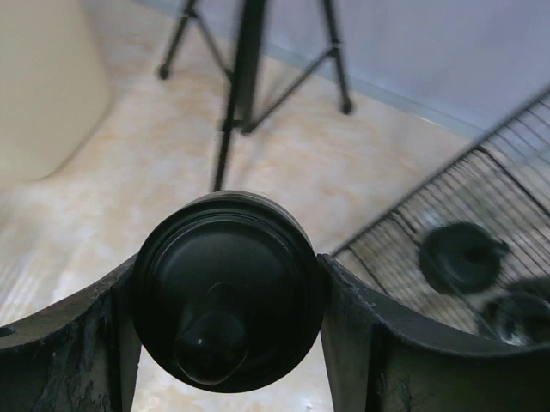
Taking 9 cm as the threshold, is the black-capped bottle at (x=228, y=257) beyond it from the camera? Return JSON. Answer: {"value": true}
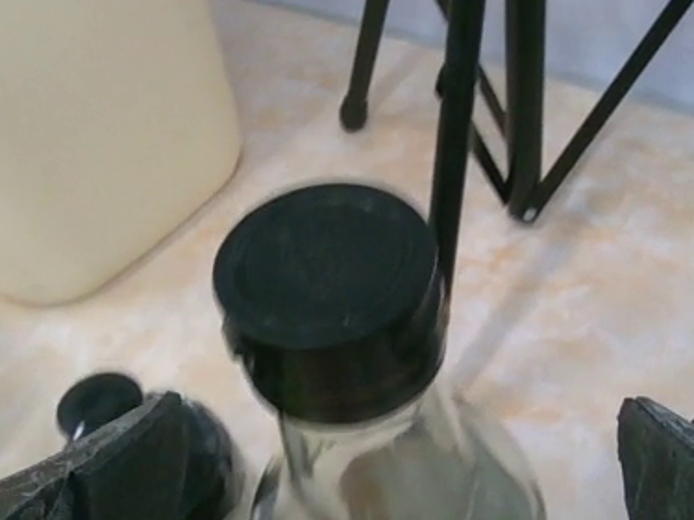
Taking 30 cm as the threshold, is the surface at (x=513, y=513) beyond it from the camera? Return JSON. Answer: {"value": false}
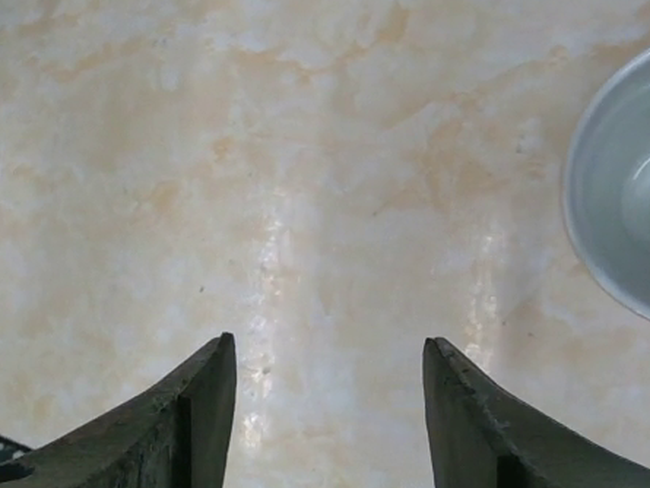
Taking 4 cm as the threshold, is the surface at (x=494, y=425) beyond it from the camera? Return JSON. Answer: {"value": true}
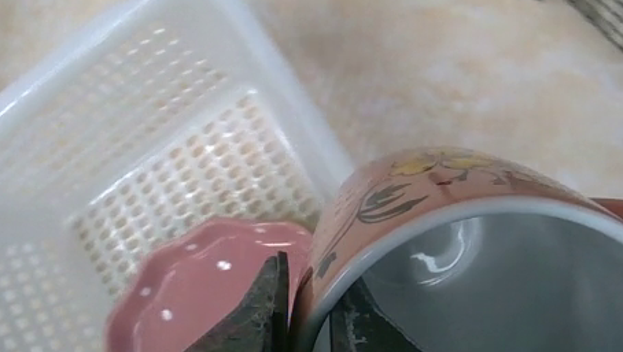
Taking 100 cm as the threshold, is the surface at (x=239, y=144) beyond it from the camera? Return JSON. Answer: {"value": false}
